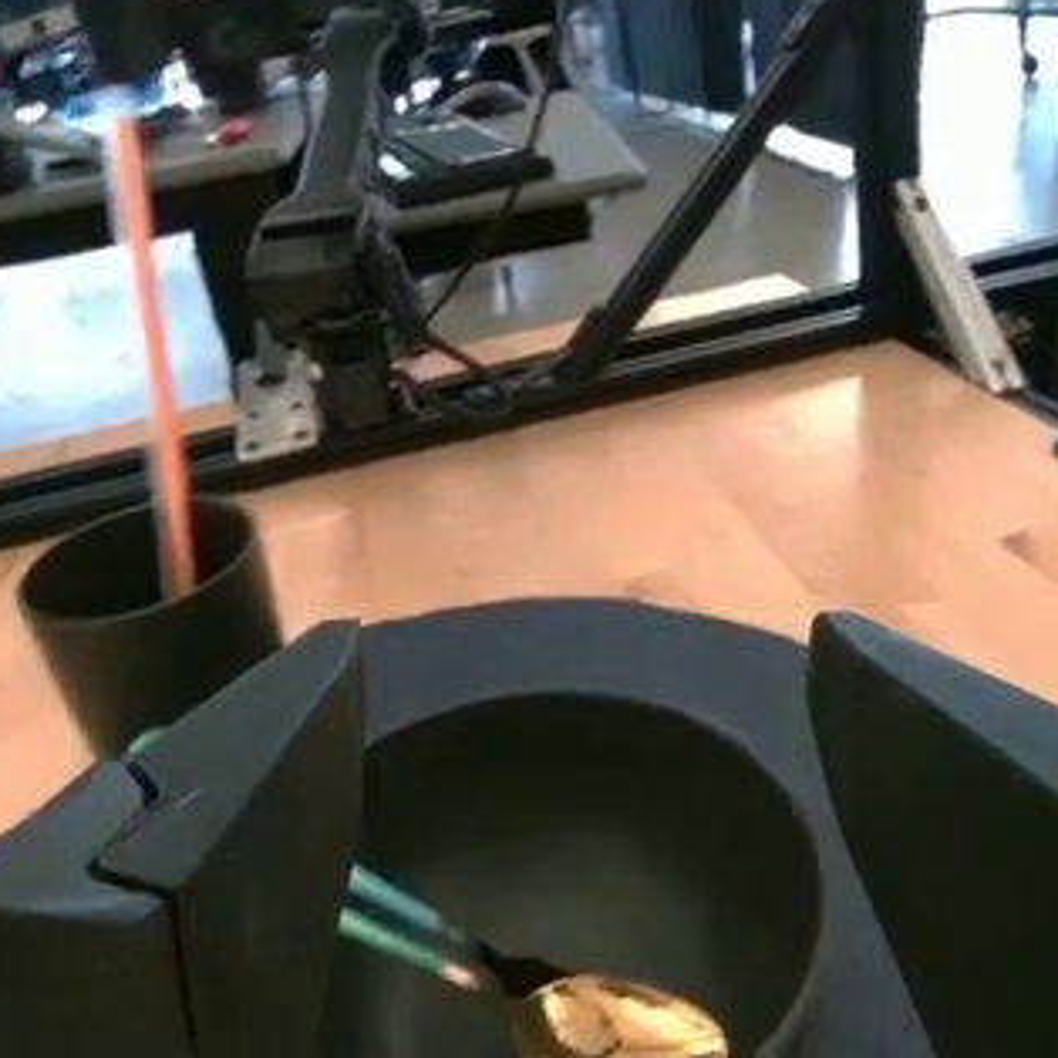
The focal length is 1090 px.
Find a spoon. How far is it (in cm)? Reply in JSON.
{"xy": [540, 995], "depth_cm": 29.0}
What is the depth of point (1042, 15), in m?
4.501
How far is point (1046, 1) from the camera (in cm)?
446.9
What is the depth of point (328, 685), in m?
0.089
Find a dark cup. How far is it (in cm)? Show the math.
Pixel: (143, 651)
Edges: (48, 666), (263, 563)
Span in the image = √((263 - 48)² + (666 - 563)²) = 238 px
True span ≈ 6.8 cm
Distance = focal length · true span / span in the image = 1090 · 6.8 / 238 = 31.1 cm
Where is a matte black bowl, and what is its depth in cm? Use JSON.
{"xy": [577, 820], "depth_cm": 33.2}
